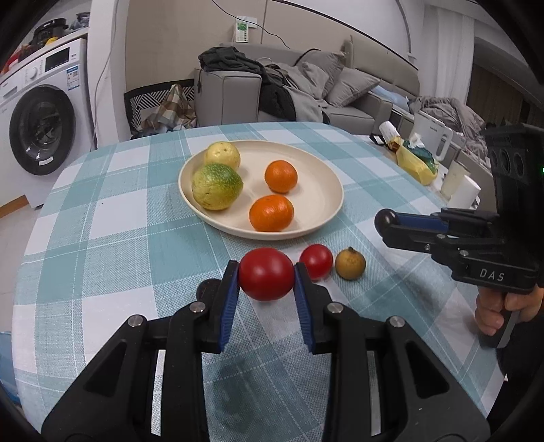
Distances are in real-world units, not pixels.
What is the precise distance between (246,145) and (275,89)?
0.761m

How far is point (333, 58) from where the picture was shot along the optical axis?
3.561 ft

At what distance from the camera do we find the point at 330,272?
181 mm

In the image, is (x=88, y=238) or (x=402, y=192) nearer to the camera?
(x=88, y=238)

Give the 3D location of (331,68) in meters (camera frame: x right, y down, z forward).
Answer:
(0.452, -1.001, 1.138)

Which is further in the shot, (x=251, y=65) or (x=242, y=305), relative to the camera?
(x=251, y=65)

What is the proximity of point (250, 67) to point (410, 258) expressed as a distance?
97.8 cm

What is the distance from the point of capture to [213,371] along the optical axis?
0.108 meters

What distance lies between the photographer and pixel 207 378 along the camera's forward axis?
0.339 feet

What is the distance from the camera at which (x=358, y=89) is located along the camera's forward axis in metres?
1.262

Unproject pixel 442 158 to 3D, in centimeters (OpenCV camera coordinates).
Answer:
(80.6, -25.3, 67.7)

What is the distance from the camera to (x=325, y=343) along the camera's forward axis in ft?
0.215

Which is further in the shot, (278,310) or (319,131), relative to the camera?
(319,131)

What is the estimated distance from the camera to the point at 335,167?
1.118 ft

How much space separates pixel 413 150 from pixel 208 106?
39.00 inches

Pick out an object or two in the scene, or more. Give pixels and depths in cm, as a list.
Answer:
- plate [326, 204]: 24.3 cm
- large red tomato [266, 274]: 10.3 cm
- checked tablecloth [101, 238]: 17.2 cm

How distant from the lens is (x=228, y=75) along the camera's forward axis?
0.736 meters

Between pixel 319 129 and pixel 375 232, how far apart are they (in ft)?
1.170
